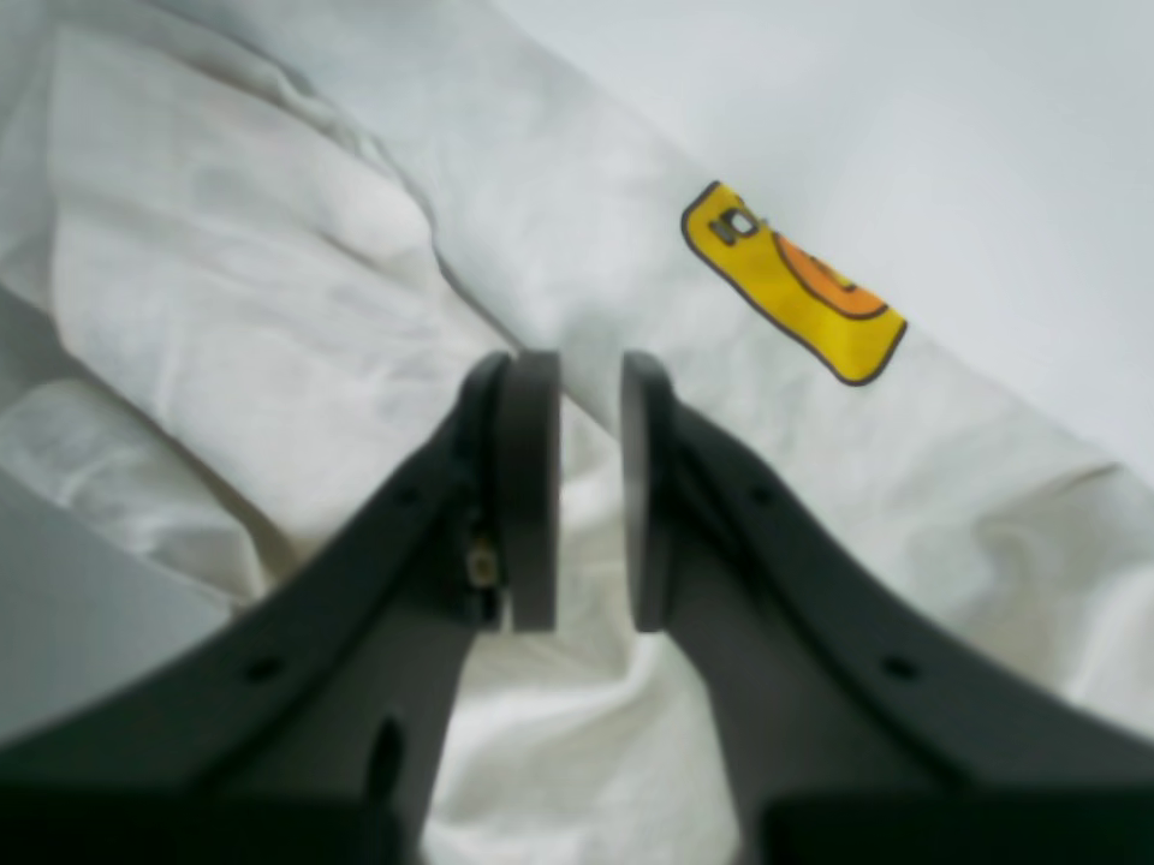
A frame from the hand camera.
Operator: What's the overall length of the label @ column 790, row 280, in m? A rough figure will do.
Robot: 0.08 metres.
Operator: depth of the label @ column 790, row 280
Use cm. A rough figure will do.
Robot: 21 centimetres.
